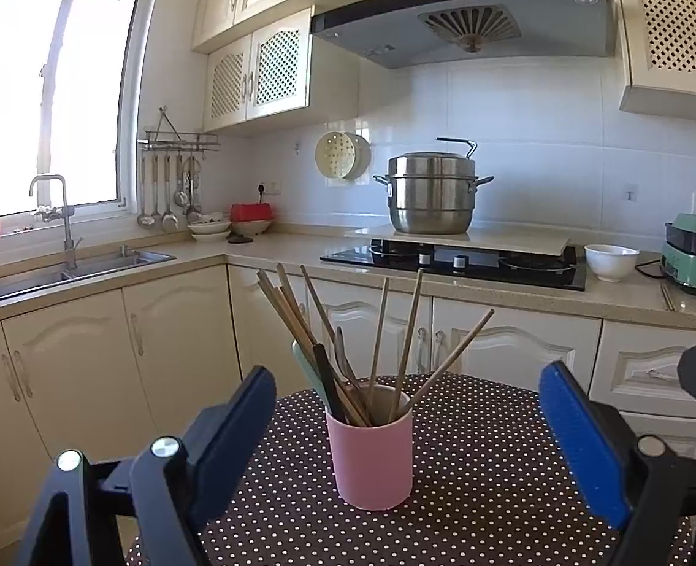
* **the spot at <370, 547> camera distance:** 278 millimetres
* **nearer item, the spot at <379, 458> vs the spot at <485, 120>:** The spot at <379, 458>
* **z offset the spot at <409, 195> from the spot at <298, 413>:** 571 millimetres
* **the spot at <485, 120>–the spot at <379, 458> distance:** 1261 millimetres
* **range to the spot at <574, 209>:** 1097 millimetres
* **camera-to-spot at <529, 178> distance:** 1168 millimetres
